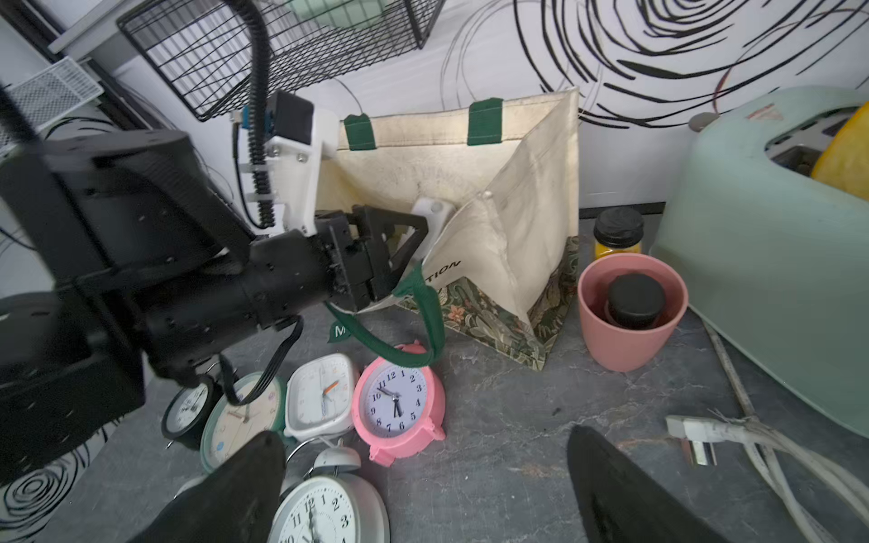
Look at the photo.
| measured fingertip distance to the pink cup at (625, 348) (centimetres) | 24.1 |
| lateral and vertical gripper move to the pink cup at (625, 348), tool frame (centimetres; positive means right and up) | 17.1, -8.6 |
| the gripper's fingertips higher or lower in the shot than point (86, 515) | higher |
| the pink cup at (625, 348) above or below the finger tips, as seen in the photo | above |
